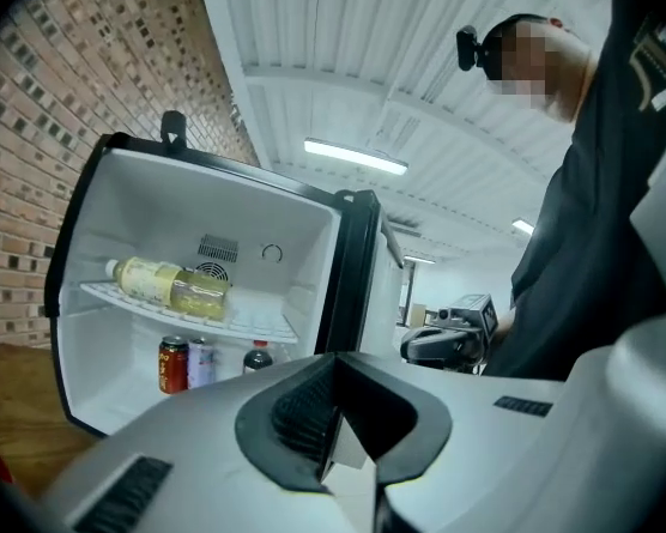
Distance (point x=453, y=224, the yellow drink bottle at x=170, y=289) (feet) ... 15.6
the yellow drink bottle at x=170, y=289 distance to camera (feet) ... 0.7
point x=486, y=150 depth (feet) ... 4.8
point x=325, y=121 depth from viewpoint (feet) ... 6.1
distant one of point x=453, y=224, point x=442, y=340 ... point x=453, y=224
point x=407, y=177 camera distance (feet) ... 9.0
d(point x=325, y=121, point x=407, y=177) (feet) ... 5.4
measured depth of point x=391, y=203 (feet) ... 11.5
